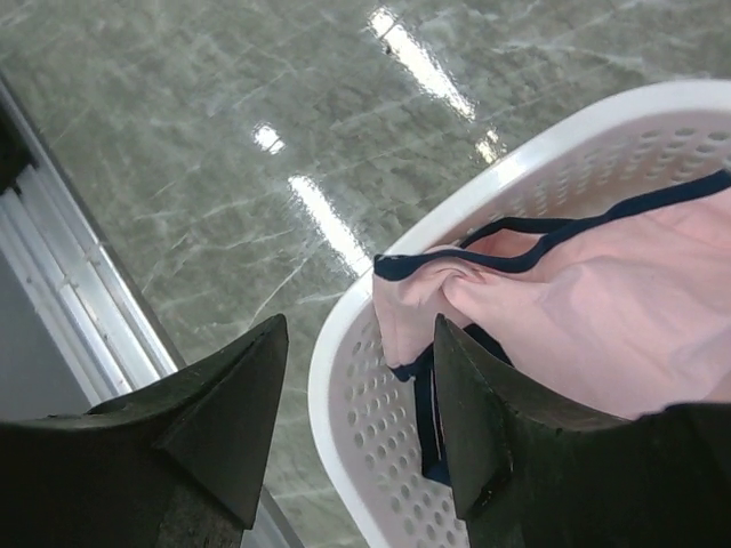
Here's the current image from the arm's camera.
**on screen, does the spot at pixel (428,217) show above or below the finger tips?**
above

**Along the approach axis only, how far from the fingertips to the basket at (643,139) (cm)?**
7.9 centimetres

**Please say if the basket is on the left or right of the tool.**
right

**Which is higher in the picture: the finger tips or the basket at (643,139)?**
the basket at (643,139)

